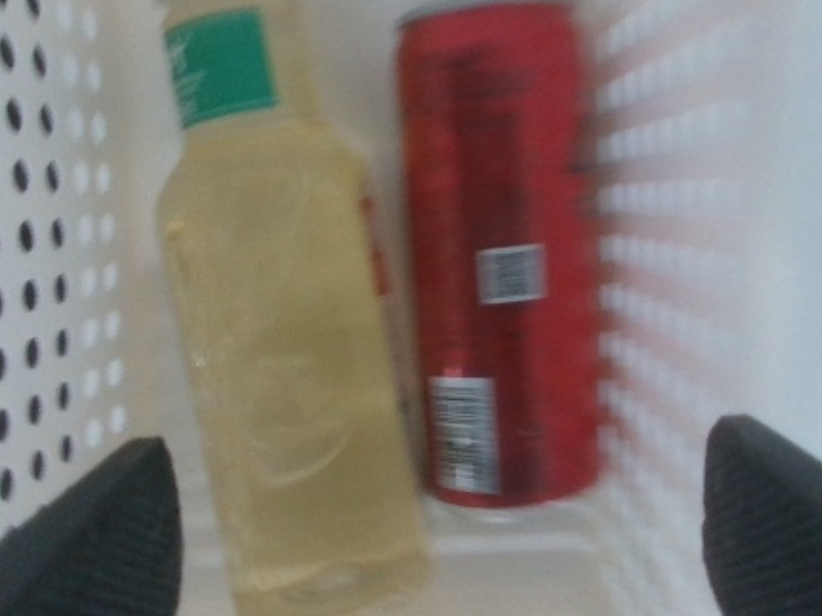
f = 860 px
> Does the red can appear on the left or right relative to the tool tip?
Right.
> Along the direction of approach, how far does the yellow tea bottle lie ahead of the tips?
Roughly 9.9 centimetres.
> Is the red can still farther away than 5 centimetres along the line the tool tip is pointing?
Yes.
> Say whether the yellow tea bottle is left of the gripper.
Yes.
